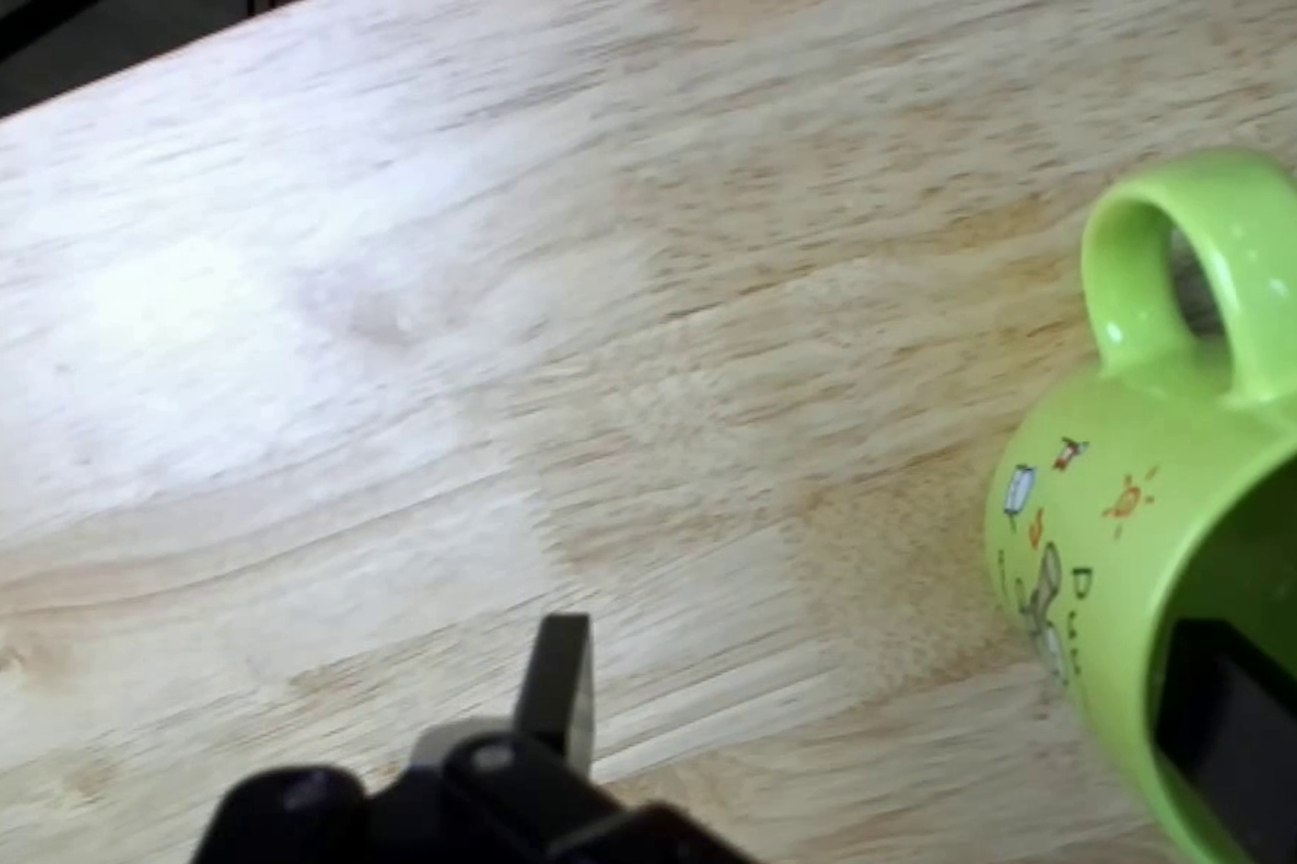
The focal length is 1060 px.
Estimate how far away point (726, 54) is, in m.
0.221
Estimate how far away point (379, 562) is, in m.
0.254
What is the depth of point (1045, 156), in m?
0.224
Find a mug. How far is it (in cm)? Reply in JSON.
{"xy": [1294, 491], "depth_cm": 23.4}
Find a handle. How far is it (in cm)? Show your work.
Location: (1223, 193)
Opposite edges: (1178, 160), (1245, 402)
Span in the image = √((1245 − 1178)² + (402 − 160)²) = 251 px
Real span ≈ 4.1 cm
Distance = focal length × real span / span in the image = 1060 × 4.1 / 251 = 17.3 cm
